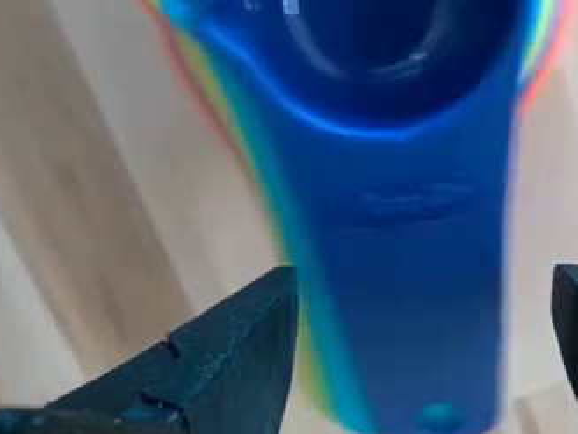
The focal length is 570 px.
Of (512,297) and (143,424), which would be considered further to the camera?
(512,297)

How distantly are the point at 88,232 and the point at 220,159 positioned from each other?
0.049m

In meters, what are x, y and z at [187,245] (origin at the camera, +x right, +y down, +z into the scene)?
(-0.031, 0.009, 0.189)

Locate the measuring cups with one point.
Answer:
(385, 102)

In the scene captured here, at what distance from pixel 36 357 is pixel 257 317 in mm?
149

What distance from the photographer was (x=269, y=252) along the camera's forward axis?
0.186m

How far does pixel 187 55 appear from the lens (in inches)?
6.83

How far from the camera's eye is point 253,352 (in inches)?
3.13

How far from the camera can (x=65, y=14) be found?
0.574 ft

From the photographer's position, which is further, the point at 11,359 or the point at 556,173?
the point at 11,359

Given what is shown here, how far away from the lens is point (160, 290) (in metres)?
0.194

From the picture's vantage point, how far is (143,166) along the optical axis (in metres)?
0.184

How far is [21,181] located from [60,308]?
42 millimetres

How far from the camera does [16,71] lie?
0.181 metres

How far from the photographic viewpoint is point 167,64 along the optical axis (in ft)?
0.573

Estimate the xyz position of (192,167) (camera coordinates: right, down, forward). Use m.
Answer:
(-0.029, -0.015, 0.182)

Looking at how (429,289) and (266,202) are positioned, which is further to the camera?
(266,202)
